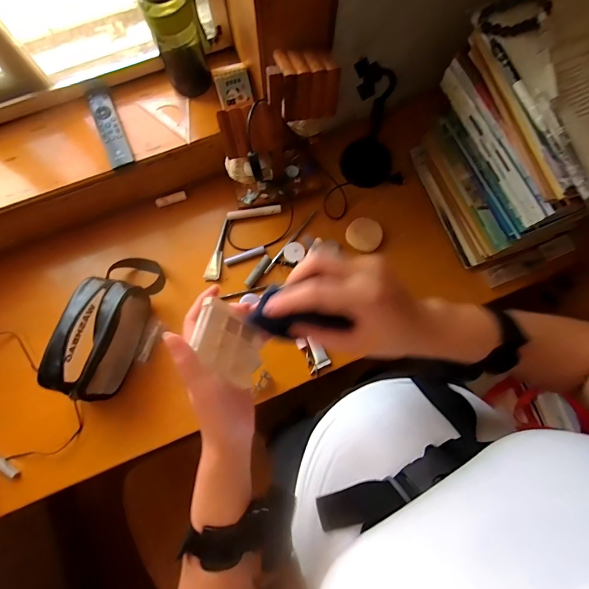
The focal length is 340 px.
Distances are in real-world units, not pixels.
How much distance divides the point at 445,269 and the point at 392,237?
4.95 inches

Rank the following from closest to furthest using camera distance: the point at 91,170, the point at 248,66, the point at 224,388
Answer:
the point at 224,388
the point at 248,66
the point at 91,170

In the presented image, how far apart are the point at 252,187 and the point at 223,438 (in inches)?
21.90

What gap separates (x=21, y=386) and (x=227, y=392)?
2.019ft

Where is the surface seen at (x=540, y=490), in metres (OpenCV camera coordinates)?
(0.159, 0.126, 0.220)

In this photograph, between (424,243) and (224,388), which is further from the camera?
(424,243)

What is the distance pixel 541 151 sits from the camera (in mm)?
441

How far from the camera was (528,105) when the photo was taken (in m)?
0.424

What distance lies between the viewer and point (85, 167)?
783mm

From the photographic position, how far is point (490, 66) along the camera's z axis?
471mm

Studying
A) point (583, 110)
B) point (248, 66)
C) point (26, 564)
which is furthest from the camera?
point (26, 564)

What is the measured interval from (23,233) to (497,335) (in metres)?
0.817

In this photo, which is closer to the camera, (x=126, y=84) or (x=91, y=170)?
(x=126, y=84)

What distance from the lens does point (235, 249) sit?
72.4 cm

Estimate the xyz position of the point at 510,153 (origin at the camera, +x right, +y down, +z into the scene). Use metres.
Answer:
(0.324, -0.212, 0.510)

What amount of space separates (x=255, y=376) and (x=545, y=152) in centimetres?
56.7

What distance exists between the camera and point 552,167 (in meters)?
0.435

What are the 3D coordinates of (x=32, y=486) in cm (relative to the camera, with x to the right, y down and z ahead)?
(-47.4, 34.7, 61.6)

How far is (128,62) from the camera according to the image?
0.648m

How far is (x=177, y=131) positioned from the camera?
25.33 inches

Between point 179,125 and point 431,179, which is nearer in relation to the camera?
point 179,125

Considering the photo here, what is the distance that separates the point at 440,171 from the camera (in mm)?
692

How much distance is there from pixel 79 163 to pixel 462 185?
32.38 inches
